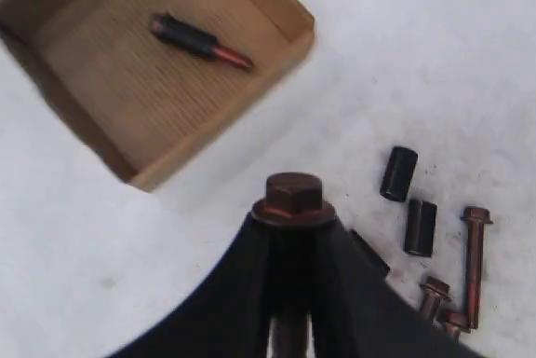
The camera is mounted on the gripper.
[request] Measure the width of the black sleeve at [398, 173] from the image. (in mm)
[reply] 18
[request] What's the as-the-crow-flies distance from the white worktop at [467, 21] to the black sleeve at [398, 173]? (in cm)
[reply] 13.5
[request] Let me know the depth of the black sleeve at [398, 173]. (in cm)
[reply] 30.2
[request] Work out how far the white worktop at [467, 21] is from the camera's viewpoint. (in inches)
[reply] 13.8
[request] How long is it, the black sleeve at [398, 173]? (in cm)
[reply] 3.6
